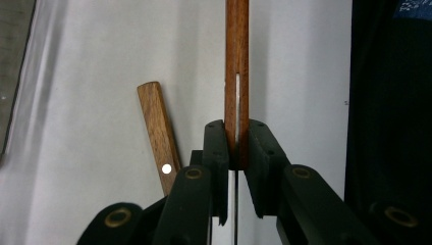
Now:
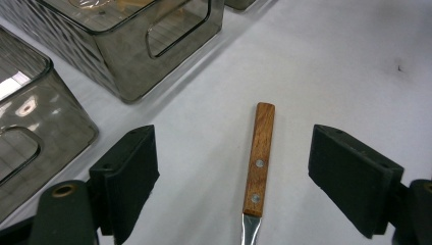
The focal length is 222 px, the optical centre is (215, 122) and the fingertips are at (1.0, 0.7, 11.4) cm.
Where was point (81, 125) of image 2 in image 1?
out of view
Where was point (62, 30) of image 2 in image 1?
out of view
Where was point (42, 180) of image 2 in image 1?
out of view
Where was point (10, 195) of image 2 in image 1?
out of view
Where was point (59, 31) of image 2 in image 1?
out of view
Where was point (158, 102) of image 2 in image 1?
[28, 147]
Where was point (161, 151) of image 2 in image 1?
[68, 202]
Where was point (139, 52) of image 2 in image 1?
out of view
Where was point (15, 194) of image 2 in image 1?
out of view
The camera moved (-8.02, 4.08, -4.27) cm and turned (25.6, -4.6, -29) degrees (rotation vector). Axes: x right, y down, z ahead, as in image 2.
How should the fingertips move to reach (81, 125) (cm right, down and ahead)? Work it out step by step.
Match in image 1: out of view, so can't triangulate
Depth ~ 15.9 cm
Right of the camera ~ -9.8 cm
Down from the camera ~ 0.2 cm
Offset = (right, down, depth) - fingertips = (-9.8, 0.2, 15.9) - (1.0, 0.7, 11.4) = (-10.8, -0.5, 4.5) cm
If I closed now, would that point be between the fingertips? no
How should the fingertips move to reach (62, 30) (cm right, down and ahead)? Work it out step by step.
Match in image 1: out of view, so can't triangulate
Depth ~ 16.5 cm
Right of the camera ~ -11.5 cm
Down from the camera ~ -7.0 cm
Offset = (right, down, depth) - fingertips = (-11.5, -7.0, 16.5) - (1.0, 0.7, 11.4) = (-12.5, -7.7, 5.1) cm
If I closed now, would that point be between the fingertips? no
